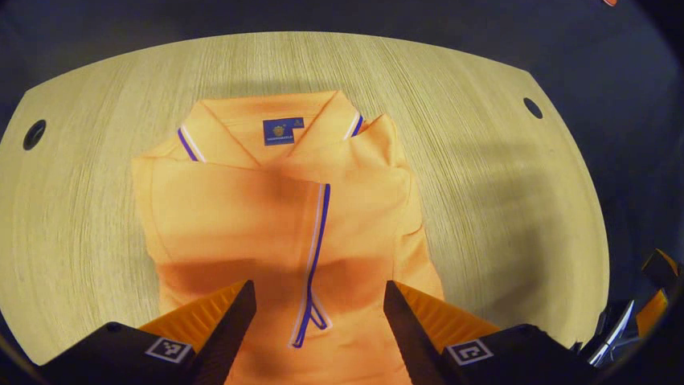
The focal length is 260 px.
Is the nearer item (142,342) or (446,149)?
(142,342)

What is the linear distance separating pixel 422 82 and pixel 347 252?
0.276 m

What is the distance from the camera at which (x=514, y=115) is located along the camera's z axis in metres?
0.349

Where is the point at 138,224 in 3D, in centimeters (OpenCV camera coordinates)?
(-18.1, 3.6, 17.7)

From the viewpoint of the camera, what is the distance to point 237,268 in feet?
0.571

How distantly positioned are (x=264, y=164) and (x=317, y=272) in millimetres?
112

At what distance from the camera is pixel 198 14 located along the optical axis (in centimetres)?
21.1

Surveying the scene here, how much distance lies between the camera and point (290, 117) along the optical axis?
24.0 centimetres

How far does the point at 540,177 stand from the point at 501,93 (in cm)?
18.2

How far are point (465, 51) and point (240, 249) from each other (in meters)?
0.506

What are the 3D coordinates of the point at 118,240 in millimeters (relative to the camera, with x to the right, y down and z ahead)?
(-203, 54, 166)

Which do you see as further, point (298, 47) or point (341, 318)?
point (298, 47)

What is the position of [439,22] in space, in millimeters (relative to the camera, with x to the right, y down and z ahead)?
(161, -296, 298)

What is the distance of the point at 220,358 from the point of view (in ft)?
0.267

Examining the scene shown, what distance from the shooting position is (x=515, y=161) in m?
0.302

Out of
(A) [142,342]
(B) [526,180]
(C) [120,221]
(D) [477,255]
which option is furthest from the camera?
(B) [526,180]

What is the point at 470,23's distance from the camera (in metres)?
0.292

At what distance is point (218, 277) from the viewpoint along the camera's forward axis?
0.555ft

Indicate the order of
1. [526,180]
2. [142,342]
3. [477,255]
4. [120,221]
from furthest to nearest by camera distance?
[526,180]
[477,255]
[120,221]
[142,342]

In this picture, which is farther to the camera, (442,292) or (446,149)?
(446,149)

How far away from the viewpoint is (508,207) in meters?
0.271

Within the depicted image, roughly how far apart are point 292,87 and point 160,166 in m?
0.176

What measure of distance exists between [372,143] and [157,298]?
0.812ft
